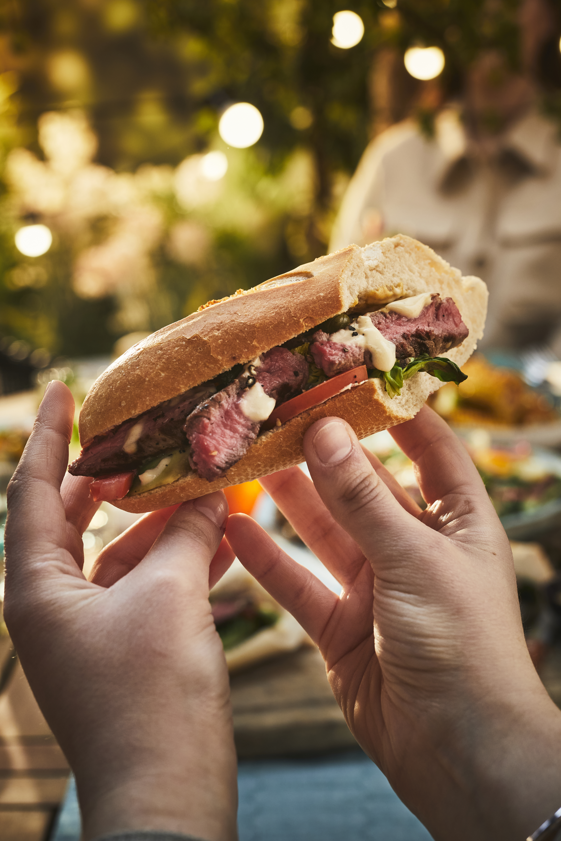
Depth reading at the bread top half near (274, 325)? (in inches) 10.7 inches.
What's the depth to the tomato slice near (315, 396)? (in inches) 11.0 inches.
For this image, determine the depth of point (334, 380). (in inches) 11.0 inches.
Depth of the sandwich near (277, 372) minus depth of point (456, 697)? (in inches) 2.2 inches.
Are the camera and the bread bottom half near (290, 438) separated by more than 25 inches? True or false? False.
